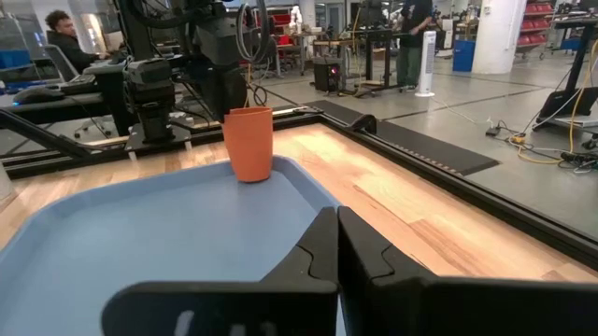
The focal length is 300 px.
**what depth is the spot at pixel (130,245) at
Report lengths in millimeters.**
368 millimeters

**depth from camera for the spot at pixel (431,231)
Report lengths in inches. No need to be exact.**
14 inches

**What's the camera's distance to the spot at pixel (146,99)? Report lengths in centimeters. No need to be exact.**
58 centimeters

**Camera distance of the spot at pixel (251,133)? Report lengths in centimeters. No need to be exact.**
45 centimeters

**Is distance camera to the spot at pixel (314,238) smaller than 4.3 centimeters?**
no

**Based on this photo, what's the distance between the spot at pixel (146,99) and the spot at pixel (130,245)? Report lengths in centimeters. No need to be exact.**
33 centimeters

